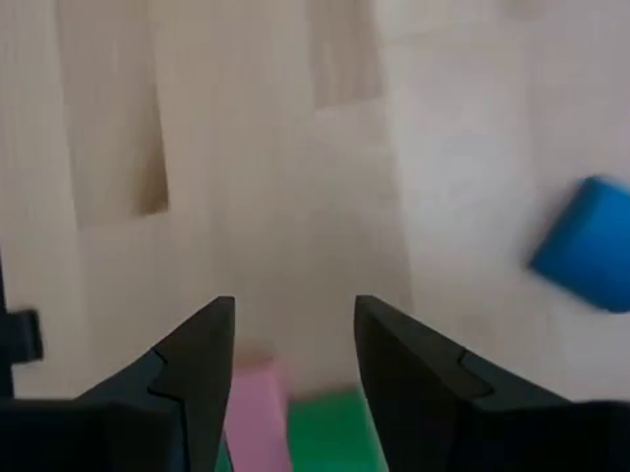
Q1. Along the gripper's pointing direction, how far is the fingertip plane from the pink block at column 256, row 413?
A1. Depth-wise, along the approach, the pink block at column 256, row 413 lies in front of the fingers by 32 mm.

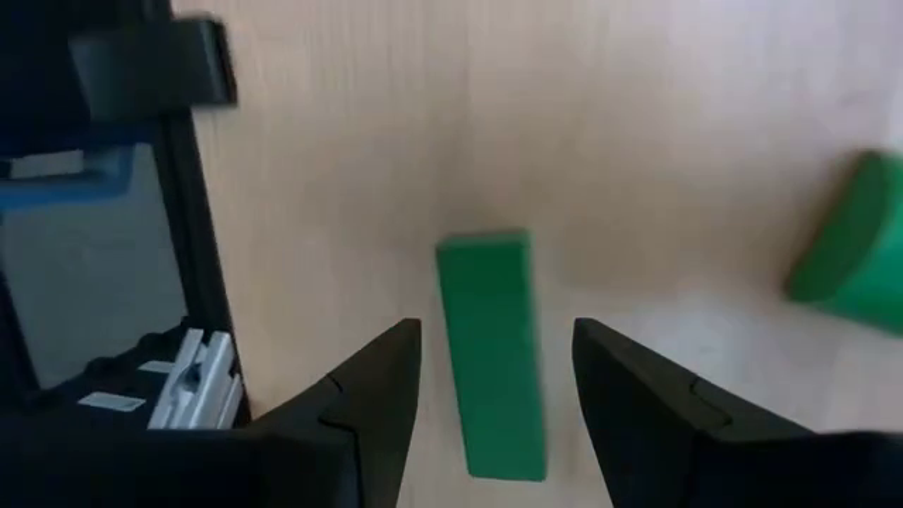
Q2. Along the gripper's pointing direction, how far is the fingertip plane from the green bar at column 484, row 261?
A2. Depth-wise, along the approach, the green bar at column 484, row 261 lies in front of the fingers by 15 mm.

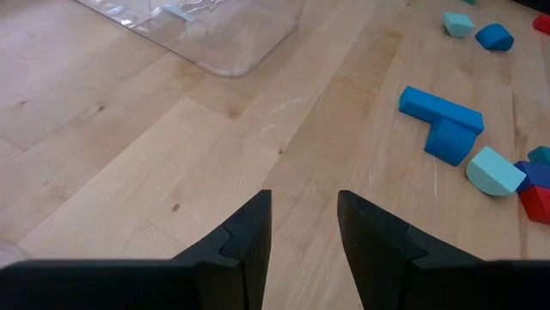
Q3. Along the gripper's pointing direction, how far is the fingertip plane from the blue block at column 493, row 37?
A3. Depth-wise, along the approach, the blue block at column 493, row 37 lies in front of the fingers by 298 mm.

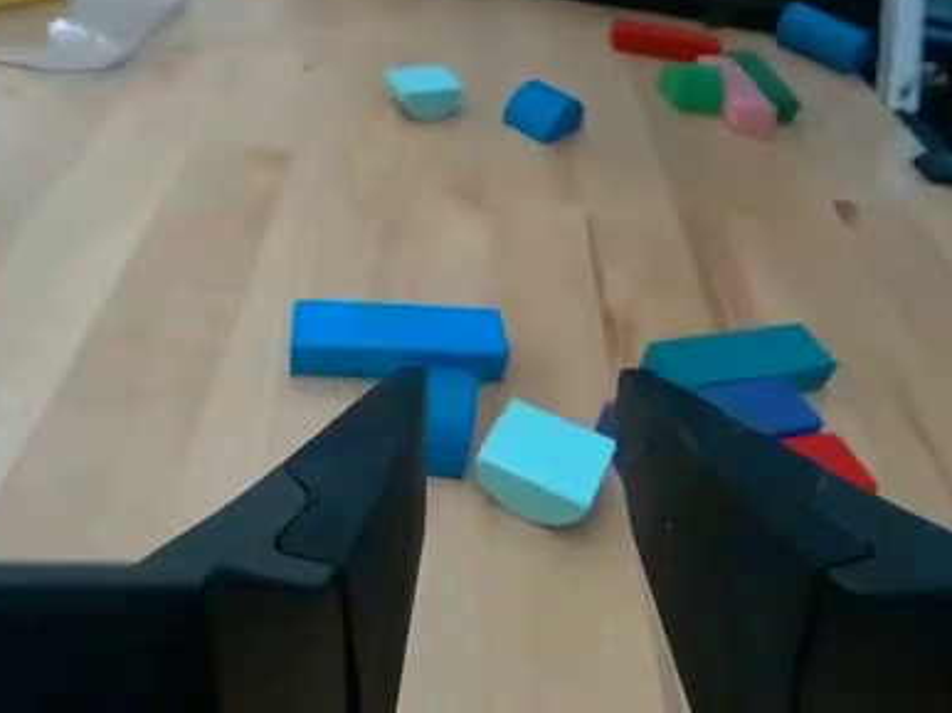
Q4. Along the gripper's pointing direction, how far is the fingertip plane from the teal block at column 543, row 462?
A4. Depth-wise, along the approach, the teal block at column 543, row 462 lies in front of the fingers by 108 mm.

